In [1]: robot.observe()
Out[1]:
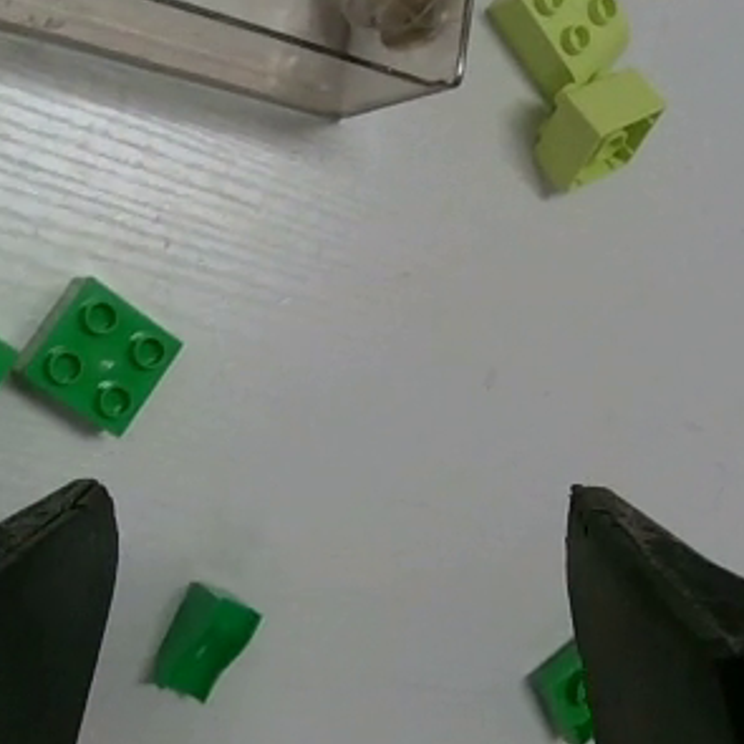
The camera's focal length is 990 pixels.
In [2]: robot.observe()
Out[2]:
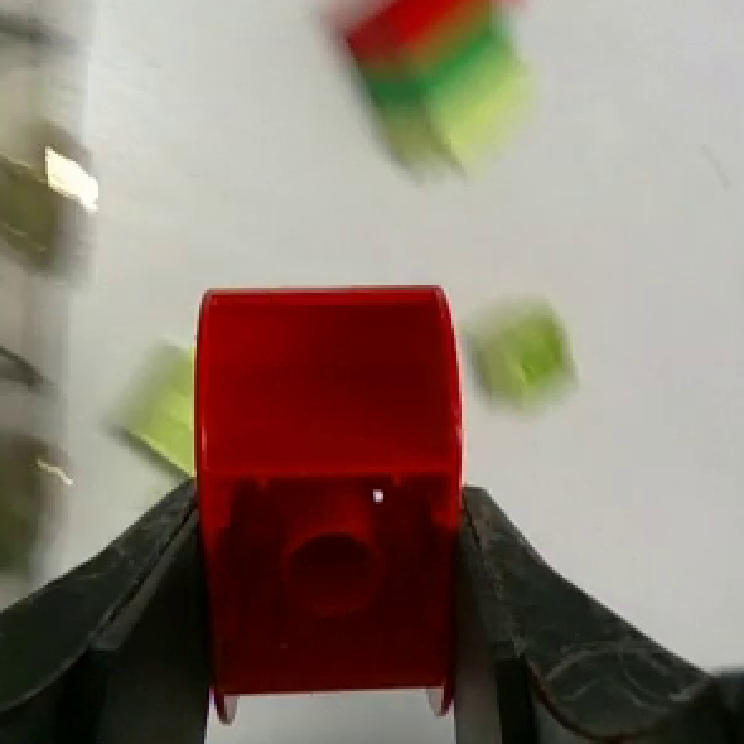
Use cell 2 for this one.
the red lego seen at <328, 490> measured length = 5.3 centimeters
